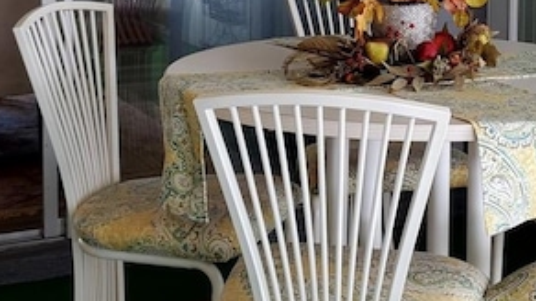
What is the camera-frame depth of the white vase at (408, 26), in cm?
282.4
